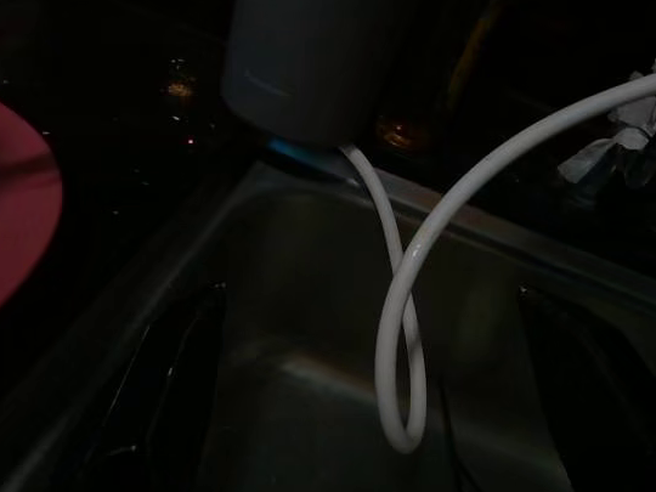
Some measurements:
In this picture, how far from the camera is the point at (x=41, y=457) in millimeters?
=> approximately 168 mm
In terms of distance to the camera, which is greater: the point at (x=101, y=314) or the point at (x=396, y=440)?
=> the point at (x=396, y=440)
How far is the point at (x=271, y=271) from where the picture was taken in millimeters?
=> approximately 366 mm
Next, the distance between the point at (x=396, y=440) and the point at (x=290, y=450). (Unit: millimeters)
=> approximately 153 mm
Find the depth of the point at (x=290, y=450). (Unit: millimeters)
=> approximately 380 mm
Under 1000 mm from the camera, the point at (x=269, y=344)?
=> yes
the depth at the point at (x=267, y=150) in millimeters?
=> approximately 351 mm
